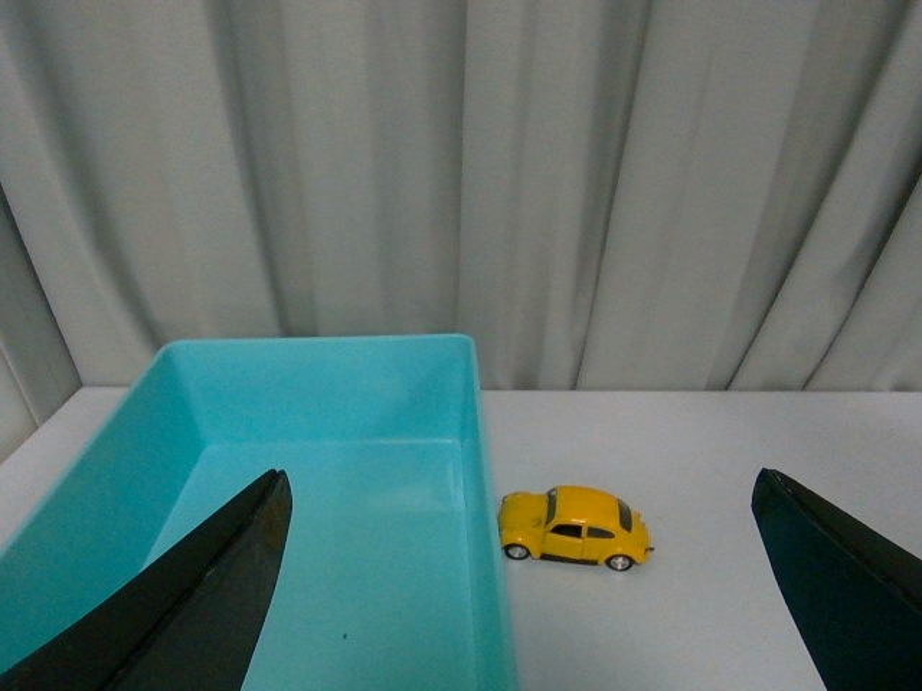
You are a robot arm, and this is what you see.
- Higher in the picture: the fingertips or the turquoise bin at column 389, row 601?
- the fingertips
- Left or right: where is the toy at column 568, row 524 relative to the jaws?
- right
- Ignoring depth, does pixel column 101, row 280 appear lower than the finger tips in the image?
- no
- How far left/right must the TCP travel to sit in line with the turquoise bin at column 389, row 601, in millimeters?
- 54 mm to the left
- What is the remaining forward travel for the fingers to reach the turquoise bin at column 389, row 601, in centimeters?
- ~16.0 cm
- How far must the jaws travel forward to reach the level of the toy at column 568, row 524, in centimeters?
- ~19.5 cm
